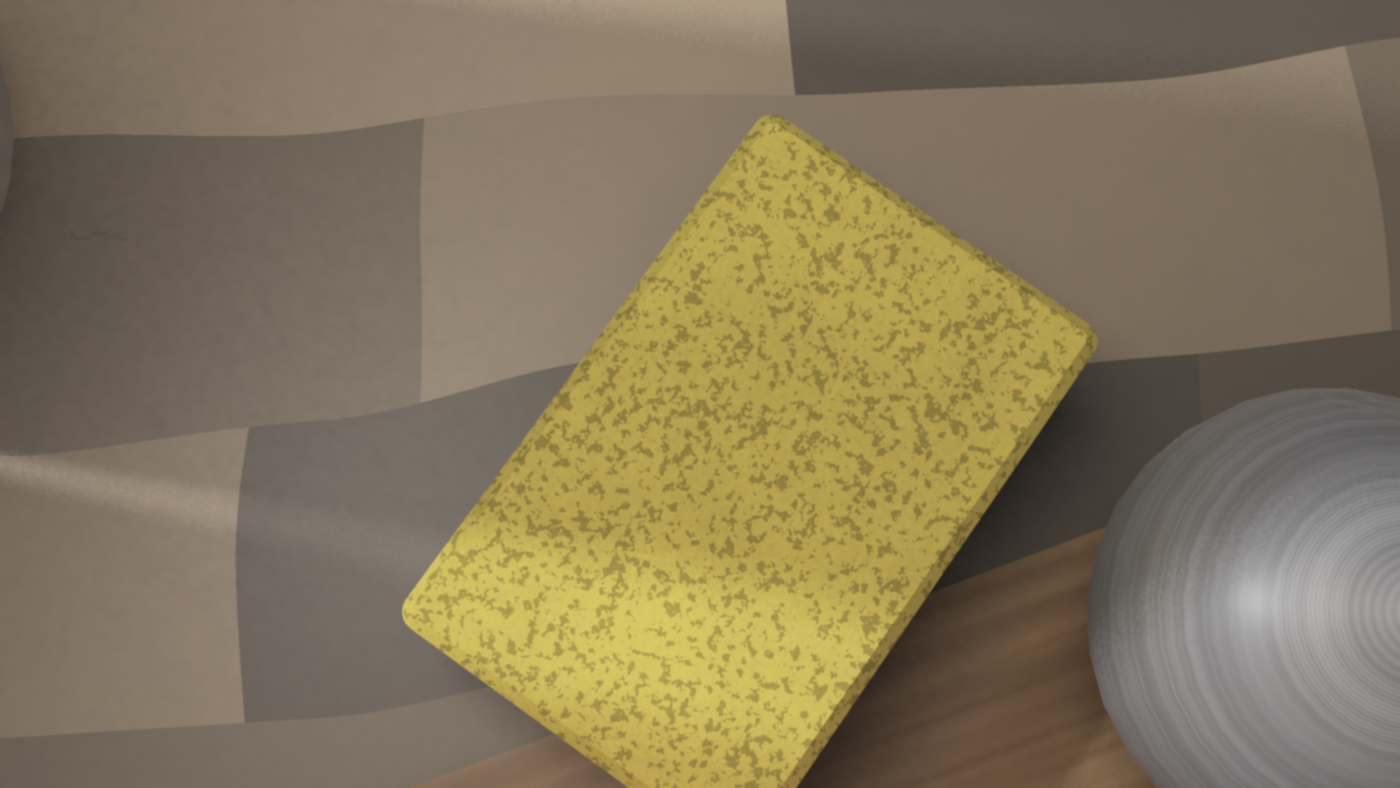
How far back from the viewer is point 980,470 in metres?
0.258

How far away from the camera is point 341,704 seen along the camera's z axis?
0.291m

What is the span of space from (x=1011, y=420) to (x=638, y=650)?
0.214 feet

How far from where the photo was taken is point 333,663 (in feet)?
0.960

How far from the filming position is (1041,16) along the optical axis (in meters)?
0.312

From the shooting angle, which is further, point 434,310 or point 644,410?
point 434,310

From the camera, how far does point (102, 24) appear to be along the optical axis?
1.023 ft

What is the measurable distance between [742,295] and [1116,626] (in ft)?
0.240

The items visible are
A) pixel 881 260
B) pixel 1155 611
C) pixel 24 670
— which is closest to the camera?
pixel 1155 611

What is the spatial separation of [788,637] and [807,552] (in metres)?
0.013

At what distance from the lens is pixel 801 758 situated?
251 millimetres

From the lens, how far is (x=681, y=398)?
0.852 ft

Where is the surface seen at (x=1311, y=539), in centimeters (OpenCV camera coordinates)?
(8.1, 1.9, 22.8)

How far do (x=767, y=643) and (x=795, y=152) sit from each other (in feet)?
0.246

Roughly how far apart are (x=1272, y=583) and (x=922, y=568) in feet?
0.165

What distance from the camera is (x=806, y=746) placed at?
0.823 ft

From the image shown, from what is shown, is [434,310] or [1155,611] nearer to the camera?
[1155,611]

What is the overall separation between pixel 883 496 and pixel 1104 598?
0.115 ft

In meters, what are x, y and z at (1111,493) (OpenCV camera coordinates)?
(0.071, 0.017, 0.297)

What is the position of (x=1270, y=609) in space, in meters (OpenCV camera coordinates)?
(0.075, 0.028, 0.228)

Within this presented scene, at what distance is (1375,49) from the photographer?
0.311 metres

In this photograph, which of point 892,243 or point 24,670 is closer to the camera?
point 892,243

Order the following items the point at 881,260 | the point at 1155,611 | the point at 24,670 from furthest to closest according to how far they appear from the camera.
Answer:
the point at 24,670 > the point at 881,260 > the point at 1155,611
